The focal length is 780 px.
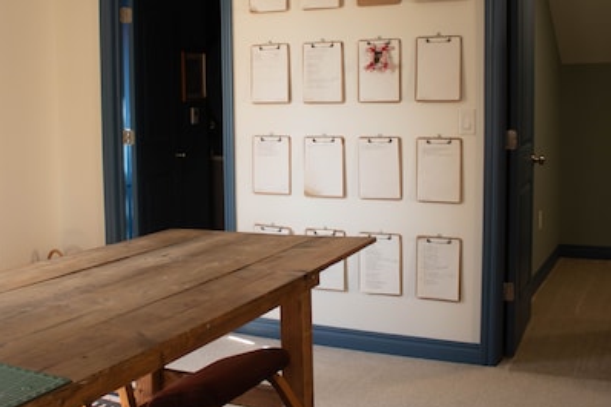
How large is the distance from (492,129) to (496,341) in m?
1.01

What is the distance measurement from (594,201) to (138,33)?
3639 mm

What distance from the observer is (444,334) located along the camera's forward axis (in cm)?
390

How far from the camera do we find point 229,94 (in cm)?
424

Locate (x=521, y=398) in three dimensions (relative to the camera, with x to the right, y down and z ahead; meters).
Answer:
(0.91, 0.82, 3.42)

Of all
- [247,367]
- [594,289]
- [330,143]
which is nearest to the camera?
[247,367]

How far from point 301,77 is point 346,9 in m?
0.42

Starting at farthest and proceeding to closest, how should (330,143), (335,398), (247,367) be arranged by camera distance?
(330,143), (335,398), (247,367)

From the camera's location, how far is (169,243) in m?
2.68

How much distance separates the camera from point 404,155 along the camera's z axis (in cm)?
387

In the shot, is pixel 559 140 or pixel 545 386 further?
pixel 559 140

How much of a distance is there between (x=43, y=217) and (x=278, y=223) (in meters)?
1.55

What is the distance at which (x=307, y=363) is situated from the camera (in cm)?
262

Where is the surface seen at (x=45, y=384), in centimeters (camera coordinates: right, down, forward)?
(-46, 32, 137)

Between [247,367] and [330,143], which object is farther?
[330,143]

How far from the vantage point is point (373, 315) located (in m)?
4.02

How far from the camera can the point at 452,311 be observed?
3.87 meters

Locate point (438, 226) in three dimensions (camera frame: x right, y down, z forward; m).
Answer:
(0.64, 0.11, 3.86)

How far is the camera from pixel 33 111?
15.1 ft

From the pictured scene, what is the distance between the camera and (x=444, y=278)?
12.7 feet

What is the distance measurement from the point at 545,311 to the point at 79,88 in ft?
10.2

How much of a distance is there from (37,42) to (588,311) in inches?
144
